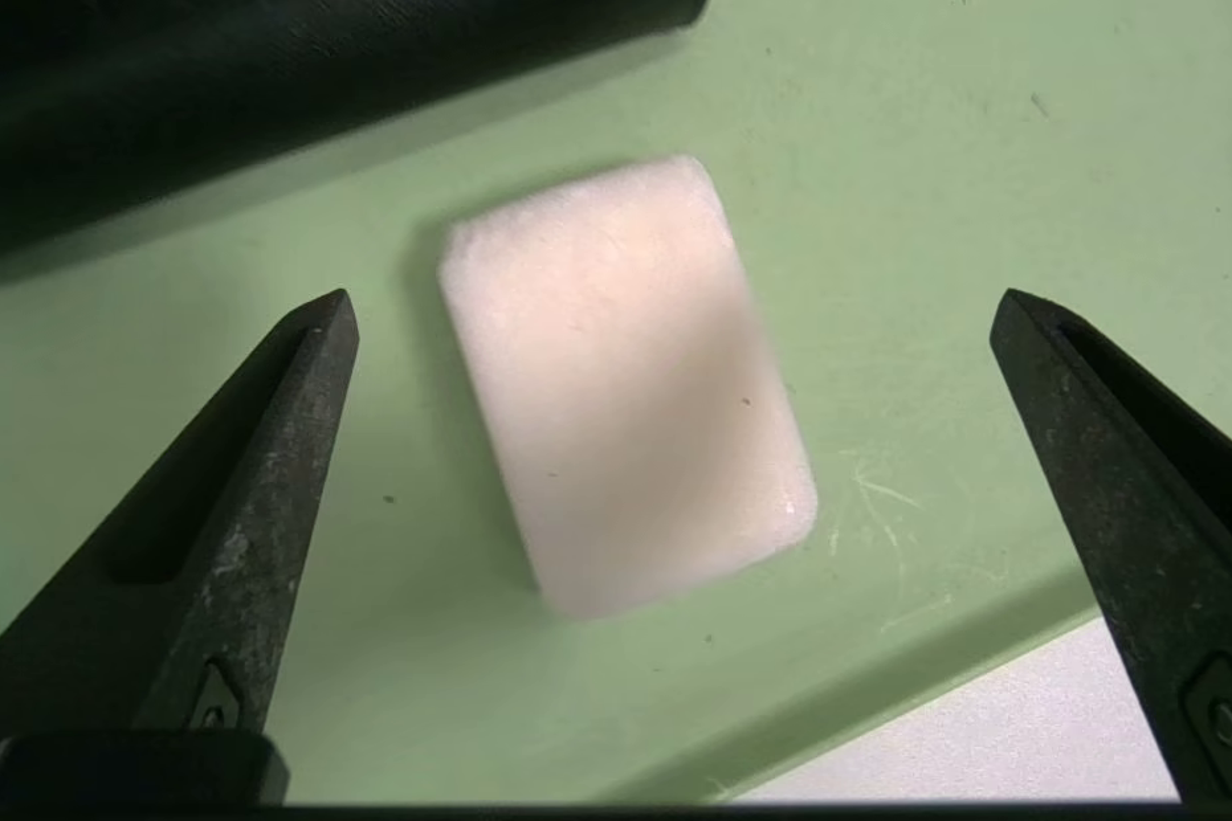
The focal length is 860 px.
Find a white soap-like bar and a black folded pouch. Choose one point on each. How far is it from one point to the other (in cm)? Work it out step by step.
White soap-like bar: pixel (625, 386), depth ≈ 16.9 cm
Black folded pouch: pixel (220, 40), depth ≈ 16.1 cm
Gap in the image plane ≈ 10.1 cm
Depth gap = 16.9 - 16.1 = 0.8 cm
Distance = sqrt(gap in the image plane^2 + depth gap^2) = sqrt(10.1^2 + 0.8^2) = 10.1 cm
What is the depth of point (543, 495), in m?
0.17
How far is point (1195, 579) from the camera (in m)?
0.08
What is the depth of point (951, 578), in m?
0.20
